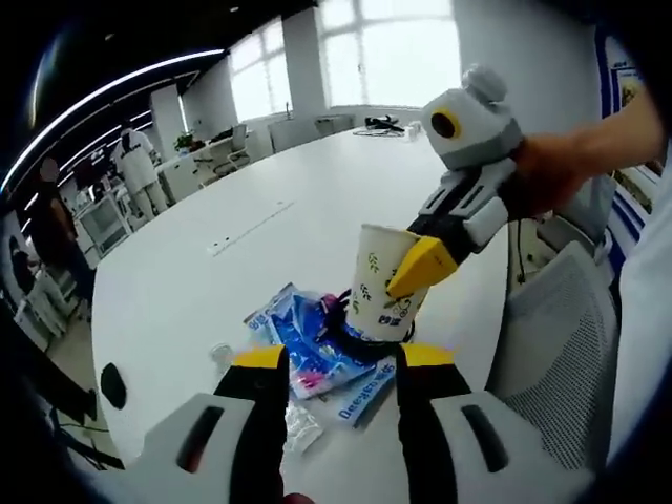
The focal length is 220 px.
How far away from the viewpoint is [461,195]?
158 mm

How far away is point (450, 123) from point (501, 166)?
0.163 ft

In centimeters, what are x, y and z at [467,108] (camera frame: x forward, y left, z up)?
(11.6, -9.0, 10.2)

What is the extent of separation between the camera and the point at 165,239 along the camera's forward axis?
550mm

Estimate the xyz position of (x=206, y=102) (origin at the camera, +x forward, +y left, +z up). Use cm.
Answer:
(367.8, 329.3, 358.4)

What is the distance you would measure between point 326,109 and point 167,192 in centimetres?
240.5

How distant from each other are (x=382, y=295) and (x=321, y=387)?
14.4 cm

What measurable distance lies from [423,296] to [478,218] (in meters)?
0.071

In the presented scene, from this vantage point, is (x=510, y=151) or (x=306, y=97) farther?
(x=306, y=97)

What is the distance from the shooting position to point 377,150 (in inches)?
40.03

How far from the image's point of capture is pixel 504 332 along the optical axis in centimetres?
26.6

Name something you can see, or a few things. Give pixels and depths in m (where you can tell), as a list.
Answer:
- white table [243, 232]: 0.518 m
- mesh chair [546, 348]
- black mouse [111, 385]
- white paper cup [384, 279]: 0.150 m
- black cable coil [360, 349]

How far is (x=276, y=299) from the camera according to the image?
0.317 metres

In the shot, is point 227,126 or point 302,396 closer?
point 302,396

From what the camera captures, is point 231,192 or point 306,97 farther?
point 306,97

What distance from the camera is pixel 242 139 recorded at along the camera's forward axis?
259.7cm

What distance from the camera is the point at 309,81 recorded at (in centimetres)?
230.6

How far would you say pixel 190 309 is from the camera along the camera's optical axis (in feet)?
1.096
